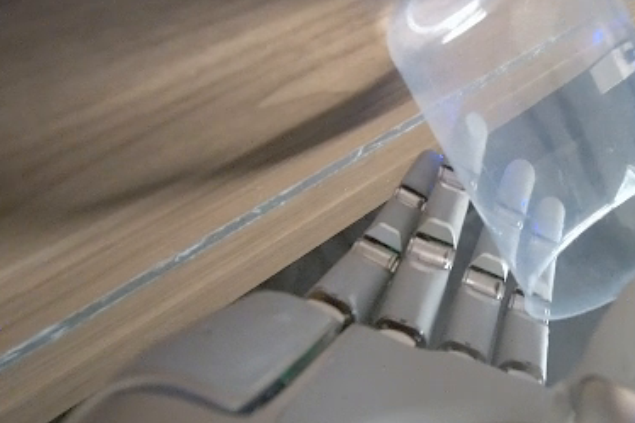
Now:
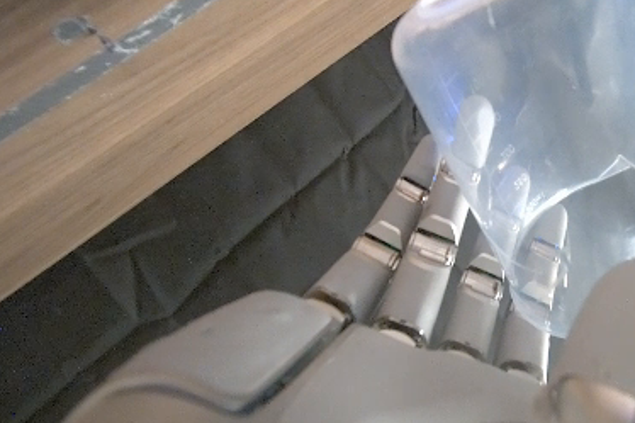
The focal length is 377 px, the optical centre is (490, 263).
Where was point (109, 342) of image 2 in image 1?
out of view
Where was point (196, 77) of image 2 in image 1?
[100, 343]
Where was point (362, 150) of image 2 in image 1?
hidden
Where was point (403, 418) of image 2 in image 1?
moved
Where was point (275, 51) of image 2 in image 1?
[211, 289]
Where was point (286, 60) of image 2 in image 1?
[226, 287]
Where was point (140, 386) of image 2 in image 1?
on the gripper
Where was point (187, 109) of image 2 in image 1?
[92, 362]
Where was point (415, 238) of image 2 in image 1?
moved
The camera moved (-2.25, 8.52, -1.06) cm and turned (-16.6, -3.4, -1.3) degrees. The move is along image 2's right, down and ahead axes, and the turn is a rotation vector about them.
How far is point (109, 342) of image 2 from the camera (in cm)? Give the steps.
In image 1: out of view, so can't triangulate
Depth ≈ 42.4 cm
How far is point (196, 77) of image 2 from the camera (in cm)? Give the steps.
In image 1: (100, 343)
Lens distortion: small, but non-square pixels can throw off triangulation
Depth ≈ 25.1 cm
